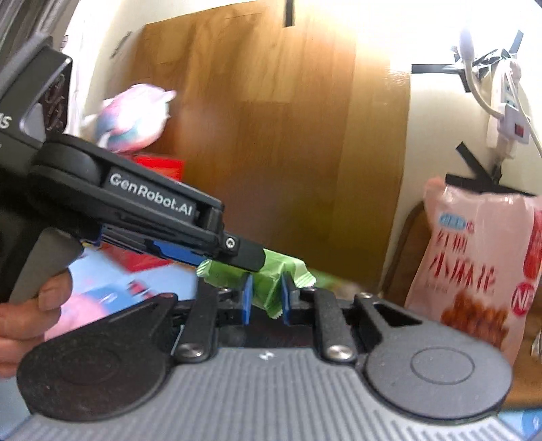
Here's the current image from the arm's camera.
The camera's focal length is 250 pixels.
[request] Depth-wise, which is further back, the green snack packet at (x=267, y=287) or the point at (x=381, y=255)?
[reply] point at (x=381, y=255)
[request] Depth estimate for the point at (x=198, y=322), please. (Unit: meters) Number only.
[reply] 0.069
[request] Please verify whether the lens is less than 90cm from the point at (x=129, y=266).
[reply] yes
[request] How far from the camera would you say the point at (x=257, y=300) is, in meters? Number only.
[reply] 0.133
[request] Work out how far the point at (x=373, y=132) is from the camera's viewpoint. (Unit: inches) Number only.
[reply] 11.9
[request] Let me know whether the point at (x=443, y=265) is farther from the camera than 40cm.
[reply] no
